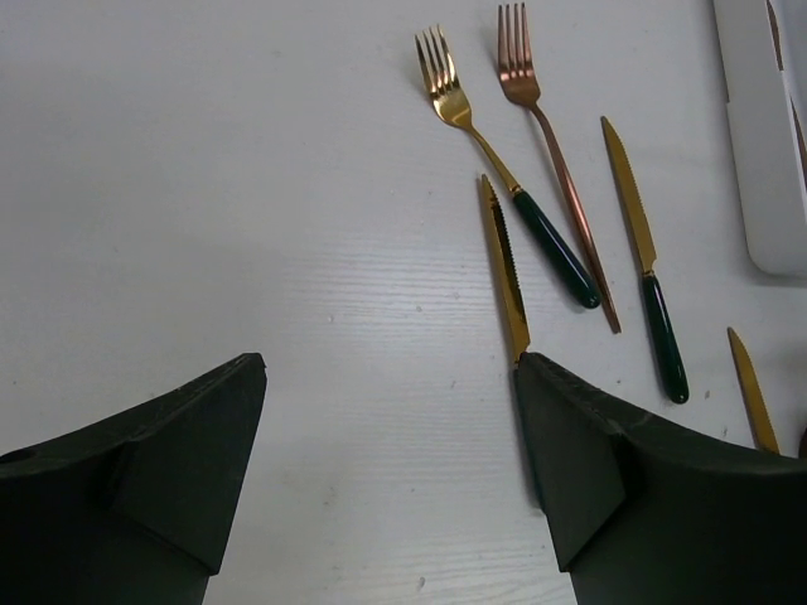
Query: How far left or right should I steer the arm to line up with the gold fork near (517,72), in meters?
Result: 0.078 m right
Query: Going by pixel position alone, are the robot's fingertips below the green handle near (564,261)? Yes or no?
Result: Yes
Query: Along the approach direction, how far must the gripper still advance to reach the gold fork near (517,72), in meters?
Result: 0.236 m
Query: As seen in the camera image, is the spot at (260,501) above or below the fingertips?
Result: Below
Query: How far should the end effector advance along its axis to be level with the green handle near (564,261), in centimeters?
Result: 12.6 cm
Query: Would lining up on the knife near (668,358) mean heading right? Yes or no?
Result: Yes
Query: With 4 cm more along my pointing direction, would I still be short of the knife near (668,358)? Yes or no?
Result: Yes
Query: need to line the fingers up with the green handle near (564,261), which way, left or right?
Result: Right
